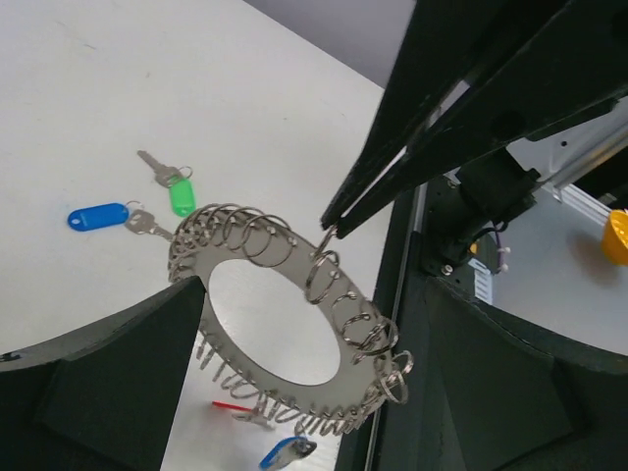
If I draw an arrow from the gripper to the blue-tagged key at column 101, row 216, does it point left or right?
left
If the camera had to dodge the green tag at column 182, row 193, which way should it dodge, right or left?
right
